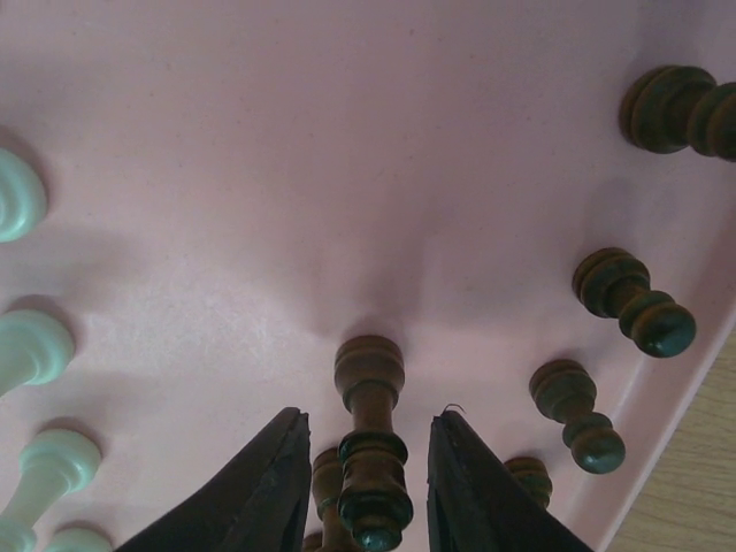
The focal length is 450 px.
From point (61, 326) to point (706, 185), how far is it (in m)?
0.152

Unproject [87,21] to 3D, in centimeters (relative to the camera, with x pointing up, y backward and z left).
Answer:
(4.6, -8.1, 5.1)

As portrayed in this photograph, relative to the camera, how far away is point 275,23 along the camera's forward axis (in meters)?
0.083

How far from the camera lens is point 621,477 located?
4.98 inches

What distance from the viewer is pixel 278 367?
11.7 centimetres

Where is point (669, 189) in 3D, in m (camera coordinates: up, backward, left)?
(0.019, -0.099, -0.067)

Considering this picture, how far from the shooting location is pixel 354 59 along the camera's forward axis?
0.281 feet

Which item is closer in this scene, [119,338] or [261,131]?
[261,131]

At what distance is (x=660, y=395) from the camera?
115 mm

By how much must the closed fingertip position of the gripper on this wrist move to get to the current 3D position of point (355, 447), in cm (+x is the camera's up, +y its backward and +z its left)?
(0.6, 2.3, 0.3)

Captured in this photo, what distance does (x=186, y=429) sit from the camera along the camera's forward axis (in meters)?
0.125

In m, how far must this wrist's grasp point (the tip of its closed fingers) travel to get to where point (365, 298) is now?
0.031

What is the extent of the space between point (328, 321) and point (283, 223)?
0.027 metres

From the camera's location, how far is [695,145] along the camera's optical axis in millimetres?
76

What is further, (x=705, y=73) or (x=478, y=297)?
(x=478, y=297)

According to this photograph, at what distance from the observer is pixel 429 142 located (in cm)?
9.3

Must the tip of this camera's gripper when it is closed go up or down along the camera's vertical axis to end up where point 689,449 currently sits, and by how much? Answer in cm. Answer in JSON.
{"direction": "down", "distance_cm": 2.0}

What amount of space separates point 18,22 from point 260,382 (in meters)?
0.090

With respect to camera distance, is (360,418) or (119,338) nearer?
(360,418)

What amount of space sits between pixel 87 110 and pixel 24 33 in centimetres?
1.5

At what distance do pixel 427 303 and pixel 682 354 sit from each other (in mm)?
65

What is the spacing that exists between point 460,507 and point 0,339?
0.349 feet

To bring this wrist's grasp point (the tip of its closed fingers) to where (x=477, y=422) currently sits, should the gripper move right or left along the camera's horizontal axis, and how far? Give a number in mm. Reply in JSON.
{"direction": "right", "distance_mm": 30}

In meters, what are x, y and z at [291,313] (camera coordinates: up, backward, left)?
(-0.009, -0.110, 0.019)

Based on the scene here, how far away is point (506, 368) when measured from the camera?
119mm
